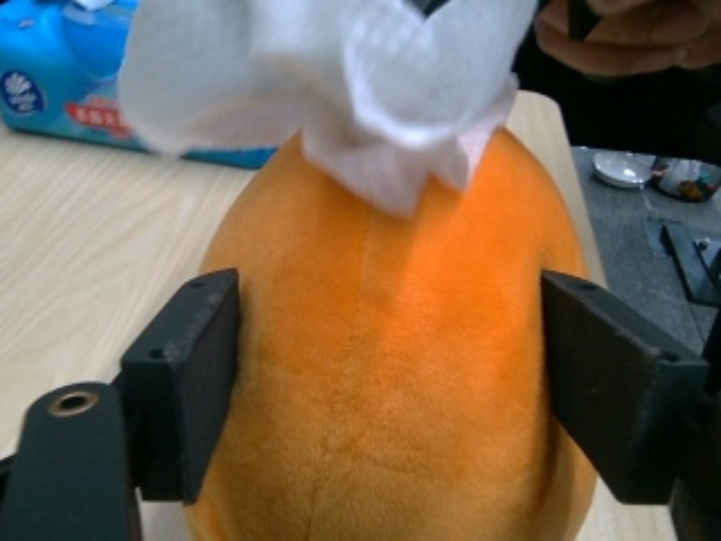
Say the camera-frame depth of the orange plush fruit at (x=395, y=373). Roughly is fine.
~0.08 meters
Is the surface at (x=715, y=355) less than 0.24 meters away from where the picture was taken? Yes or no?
no
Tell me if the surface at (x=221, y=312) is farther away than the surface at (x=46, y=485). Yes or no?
yes
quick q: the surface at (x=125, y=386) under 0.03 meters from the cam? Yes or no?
no
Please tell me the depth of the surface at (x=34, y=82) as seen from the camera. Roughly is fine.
~0.29 meters
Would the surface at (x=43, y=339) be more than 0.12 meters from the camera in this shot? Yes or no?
yes
